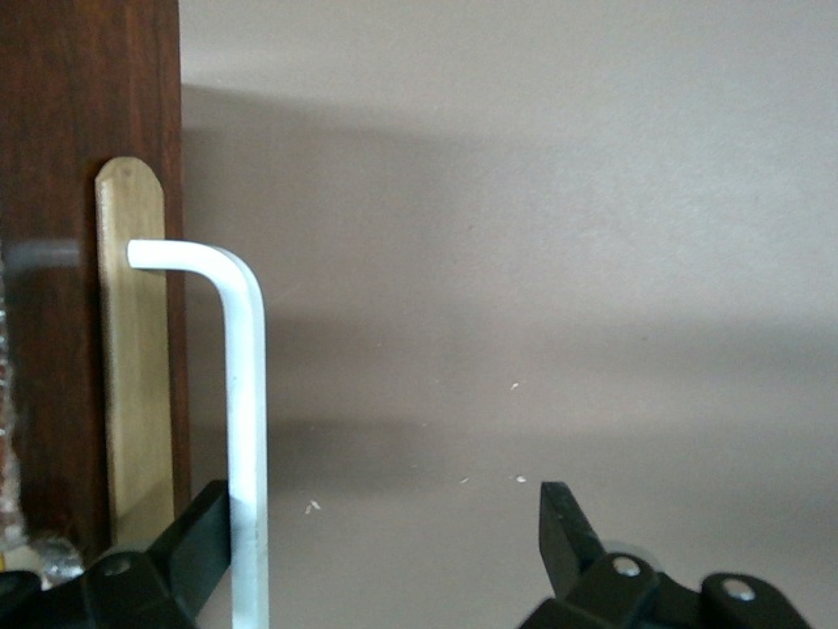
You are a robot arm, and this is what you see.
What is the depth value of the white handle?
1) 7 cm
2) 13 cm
2) 13 cm
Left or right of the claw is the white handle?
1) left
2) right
1) left
